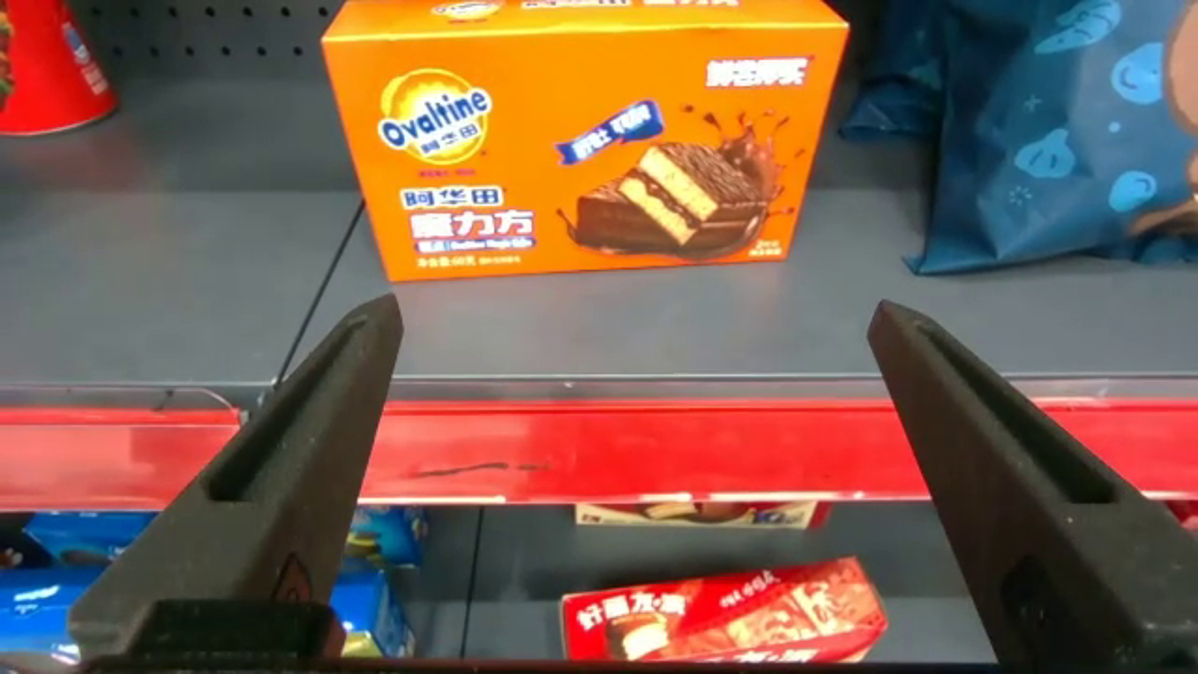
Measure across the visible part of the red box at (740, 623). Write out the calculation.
Physical size ≈ 25.8 cm
Edge pixels: (565, 647), (880, 605)
Size in the image = sqrt((880 - 565)^2 + (647 - 605)^2) = 318 px
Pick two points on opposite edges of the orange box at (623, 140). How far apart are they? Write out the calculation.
Physical size ≈ 18.6 cm
Edge pixels: (349, 140), (817, 140)
Size in the image = 817 - 349 = 468 px
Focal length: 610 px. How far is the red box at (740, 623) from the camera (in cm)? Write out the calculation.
Distance from the camera = focal length * physical size / size in the image = 610 * 25.8 / 318 = 49.5 cm
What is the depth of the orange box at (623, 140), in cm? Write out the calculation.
Distance from the camera = focal length * physical size / size in the image = 610 * 18.6 / 468 = 24.2 cm
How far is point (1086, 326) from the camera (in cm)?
25.4
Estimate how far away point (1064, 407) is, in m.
0.232
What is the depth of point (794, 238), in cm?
30.7
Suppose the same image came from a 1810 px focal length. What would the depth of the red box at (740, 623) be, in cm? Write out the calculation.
Distance from the camera = focal length * physical size / size in the image = 1810 * 25.8 / 318 = 146.8 cm
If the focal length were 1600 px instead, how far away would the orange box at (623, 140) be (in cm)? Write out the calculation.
Distance from the camera = focal length * physical size / size in the image = 1600 * 18.6 / 468 = 63.6 cm
